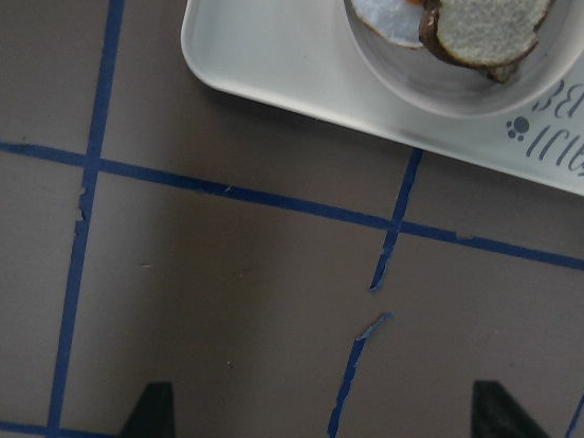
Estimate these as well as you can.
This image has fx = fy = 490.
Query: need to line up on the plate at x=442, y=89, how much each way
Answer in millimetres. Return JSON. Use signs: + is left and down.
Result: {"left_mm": -111, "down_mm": -132}
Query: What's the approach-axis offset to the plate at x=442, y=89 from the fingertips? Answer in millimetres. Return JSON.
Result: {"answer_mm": 235}
